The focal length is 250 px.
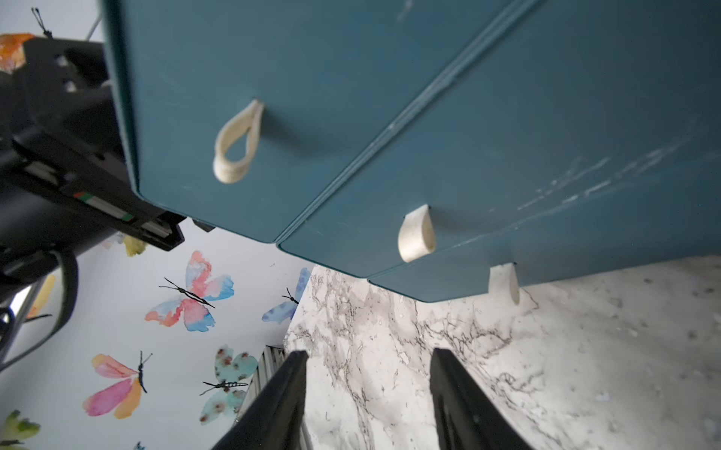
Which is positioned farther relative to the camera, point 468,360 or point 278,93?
point 468,360

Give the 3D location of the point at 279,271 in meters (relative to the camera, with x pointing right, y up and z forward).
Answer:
(-0.183, -0.100, 0.564)

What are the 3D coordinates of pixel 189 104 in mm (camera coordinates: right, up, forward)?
(-51, 33, 75)

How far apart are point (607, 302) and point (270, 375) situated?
0.529 meters

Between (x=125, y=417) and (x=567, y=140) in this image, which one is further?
(x=125, y=417)

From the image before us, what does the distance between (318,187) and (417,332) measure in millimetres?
182

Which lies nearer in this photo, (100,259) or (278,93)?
(278,93)

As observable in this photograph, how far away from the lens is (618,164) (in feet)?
0.236

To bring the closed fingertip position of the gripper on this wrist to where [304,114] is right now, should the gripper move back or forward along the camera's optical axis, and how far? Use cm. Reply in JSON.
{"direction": "back", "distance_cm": 2.1}

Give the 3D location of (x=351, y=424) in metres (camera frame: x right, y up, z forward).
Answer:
(-0.011, -0.194, 0.262)

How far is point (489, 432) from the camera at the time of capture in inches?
2.40

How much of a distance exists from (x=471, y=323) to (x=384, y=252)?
0.329ft

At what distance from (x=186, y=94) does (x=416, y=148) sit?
2.73 inches

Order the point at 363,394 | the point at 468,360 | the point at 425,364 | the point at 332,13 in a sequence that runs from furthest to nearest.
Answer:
the point at 363,394 > the point at 425,364 > the point at 468,360 > the point at 332,13

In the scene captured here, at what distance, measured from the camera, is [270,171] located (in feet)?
0.316

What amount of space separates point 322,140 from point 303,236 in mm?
71

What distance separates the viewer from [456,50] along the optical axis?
55mm

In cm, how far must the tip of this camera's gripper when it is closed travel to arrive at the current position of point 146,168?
11.9

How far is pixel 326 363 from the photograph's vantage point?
0.341m

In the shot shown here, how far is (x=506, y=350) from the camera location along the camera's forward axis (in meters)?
0.167

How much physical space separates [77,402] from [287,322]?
0.364 m

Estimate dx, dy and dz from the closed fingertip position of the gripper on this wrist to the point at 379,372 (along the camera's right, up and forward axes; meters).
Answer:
(0.017, -0.090, 0.160)

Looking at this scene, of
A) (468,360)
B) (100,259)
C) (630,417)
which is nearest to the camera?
(630,417)

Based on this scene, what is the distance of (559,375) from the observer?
0.463ft

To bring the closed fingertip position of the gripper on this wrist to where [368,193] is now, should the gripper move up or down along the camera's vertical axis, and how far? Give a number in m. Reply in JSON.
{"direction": "up", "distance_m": 0.062}

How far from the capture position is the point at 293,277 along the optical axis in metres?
0.576

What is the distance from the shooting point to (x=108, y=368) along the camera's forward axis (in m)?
0.456
